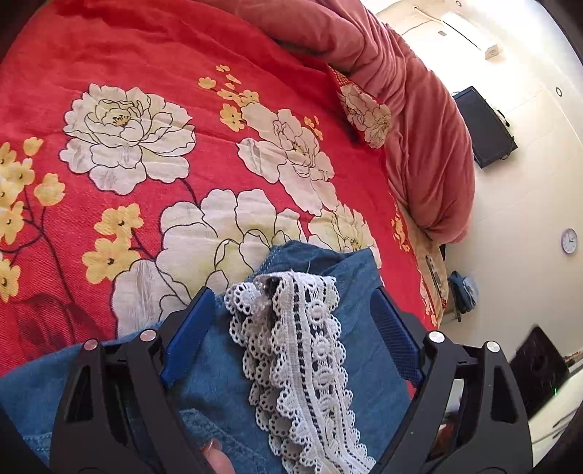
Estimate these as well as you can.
**Question:** Locate a red floral bedspread with one point. If something is missing from the image, reply none.
**Answer:** (146, 90)

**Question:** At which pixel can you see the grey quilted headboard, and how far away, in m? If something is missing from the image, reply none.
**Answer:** none

**Question:** Tell me the distance between the camera and the spot at (340, 54). In m, please.
**Answer:** 0.339m

